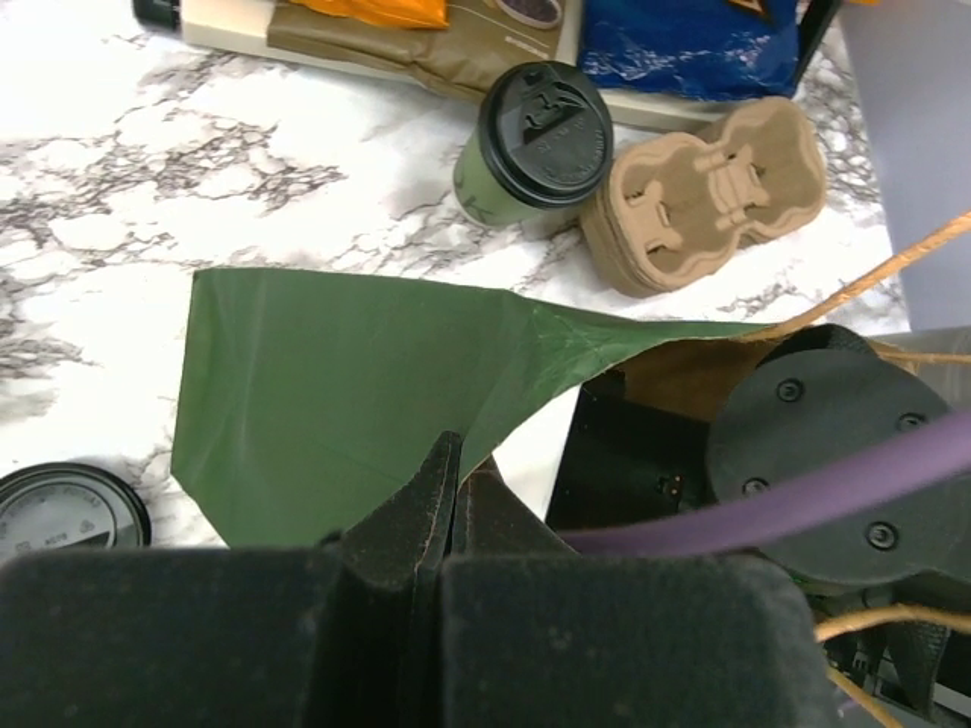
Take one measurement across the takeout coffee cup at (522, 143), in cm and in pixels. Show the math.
True size: about 8.3 cm
Edge pixels: (477, 124), (603, 177)
Size in pixels = sqrt((603 - 477)^2 + (177 - 124)^2) = 137 px
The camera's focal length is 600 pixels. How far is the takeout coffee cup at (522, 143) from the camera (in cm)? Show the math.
Distance = focal length * true size / size in pixels = 600 * 8.3 / 137 = 36.4 cm
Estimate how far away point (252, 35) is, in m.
0.38
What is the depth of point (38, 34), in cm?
36.1
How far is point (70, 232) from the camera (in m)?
0.36
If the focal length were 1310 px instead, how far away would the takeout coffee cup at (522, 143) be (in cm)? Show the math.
Distance = focal length * true size / size in pixels = 1310 * 8.3 / 137 = 79.4 cm
